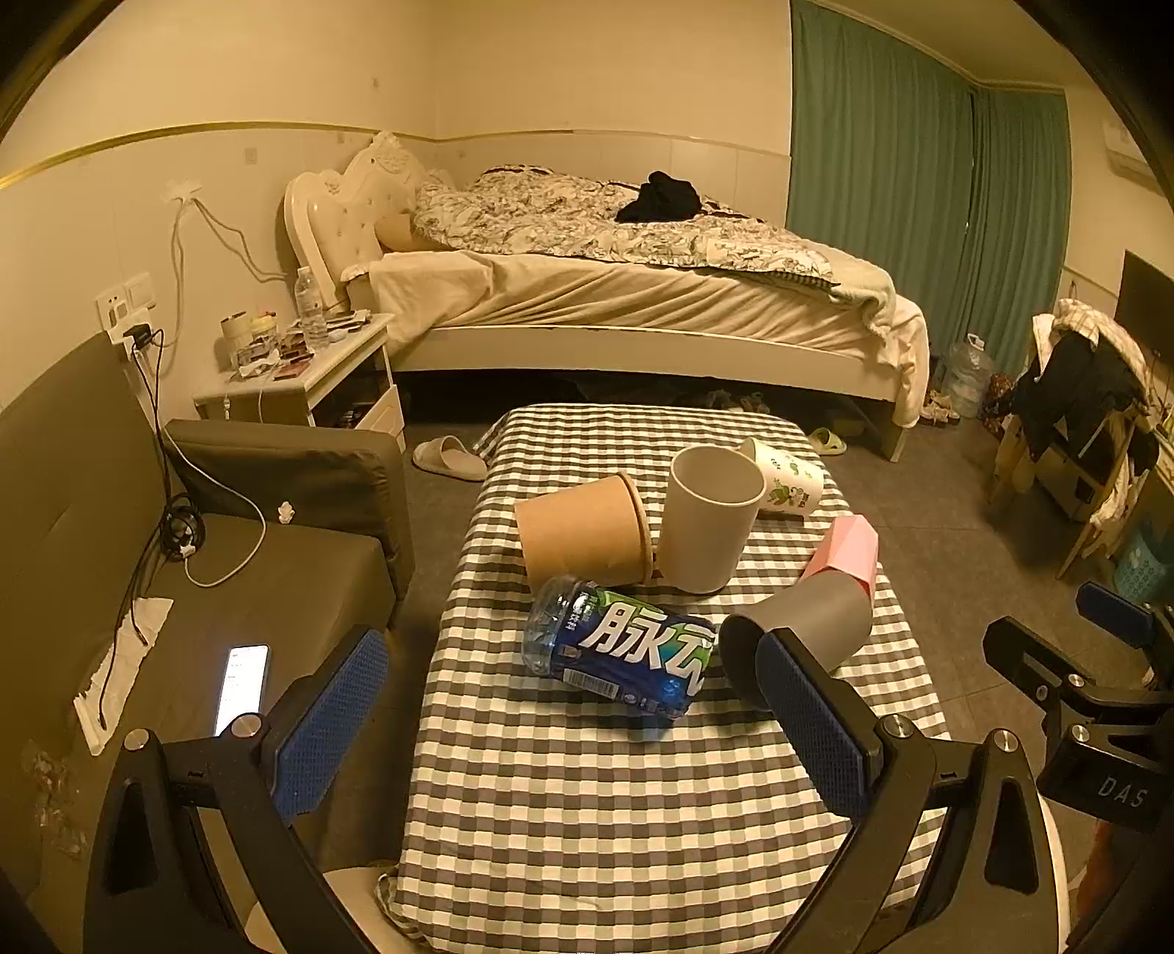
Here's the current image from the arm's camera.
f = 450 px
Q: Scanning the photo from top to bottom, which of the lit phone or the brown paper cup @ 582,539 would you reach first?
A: the brown paper cup
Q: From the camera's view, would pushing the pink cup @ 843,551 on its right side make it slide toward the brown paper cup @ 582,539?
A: yes
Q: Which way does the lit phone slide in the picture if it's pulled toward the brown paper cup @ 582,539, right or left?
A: right
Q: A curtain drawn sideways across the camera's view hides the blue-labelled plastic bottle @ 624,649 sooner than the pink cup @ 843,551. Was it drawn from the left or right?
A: left
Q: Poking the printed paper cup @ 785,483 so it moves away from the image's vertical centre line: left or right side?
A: left
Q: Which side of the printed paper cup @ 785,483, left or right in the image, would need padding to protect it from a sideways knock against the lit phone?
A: left
